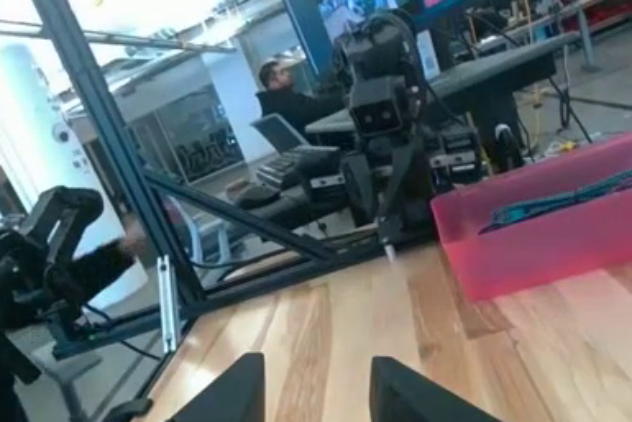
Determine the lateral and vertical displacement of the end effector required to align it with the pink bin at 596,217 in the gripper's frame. Right by 26.8 centimeters; down by 4.8 centimeters.
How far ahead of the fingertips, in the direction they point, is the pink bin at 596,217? 35.0 centimeters.
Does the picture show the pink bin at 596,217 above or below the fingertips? Above.
